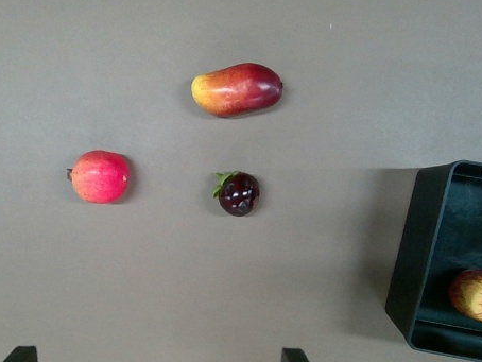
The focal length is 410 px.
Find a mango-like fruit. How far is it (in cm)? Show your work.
Pixel: (243, 87)
Edges: (194, 100), (279, 79)
Apparent size = sqrt((279 - 194)^2 + (100 - 79)^2) = 88 px
Actual size ≈ 11.6 cm
Distance from the camera = focal length * actual size / apparent size = 410 * 11.6 / 88 = 54.0 cm
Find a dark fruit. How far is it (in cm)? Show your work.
Pixel: (237, 190)
Edges: (215, 191), (258, 196)
Apparent size = sqrt((258 - 215)^2 + (196 - 191)^2) = 43 px
Actual size ≈ 6.1 cm
Distance from the camera = focal length * actual size / apparent size = 410 * 6.1 / 43 = 58.2 cm
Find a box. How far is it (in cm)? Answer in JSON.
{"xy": [463, 220], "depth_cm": 59.1}
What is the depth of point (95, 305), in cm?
65.6
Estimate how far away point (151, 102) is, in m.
0.607
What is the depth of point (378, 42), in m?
0.570
